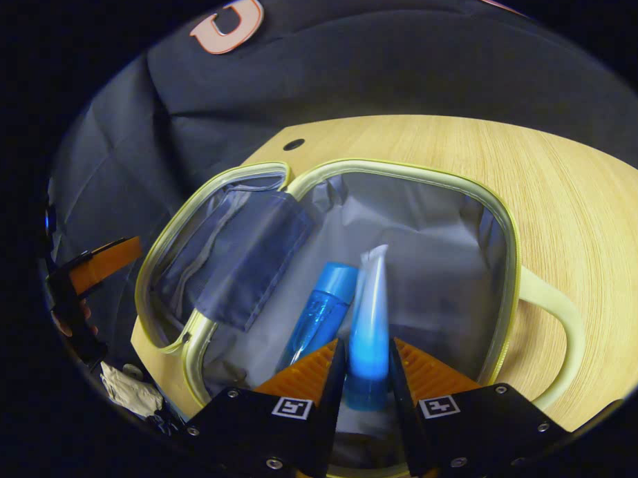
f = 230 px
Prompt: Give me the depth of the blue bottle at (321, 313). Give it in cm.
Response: That's 16.7 centimetres.

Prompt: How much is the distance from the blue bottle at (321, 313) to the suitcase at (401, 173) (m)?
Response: The distance is about 0.155 metres.

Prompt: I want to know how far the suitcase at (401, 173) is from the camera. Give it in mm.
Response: Close to 186 millimetres.

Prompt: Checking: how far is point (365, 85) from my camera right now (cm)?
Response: Roughly 34.7 centimetres from the viewpoint.

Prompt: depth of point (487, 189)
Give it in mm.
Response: It's about 131 millimetres away.

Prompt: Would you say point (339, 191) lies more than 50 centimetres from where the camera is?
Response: no

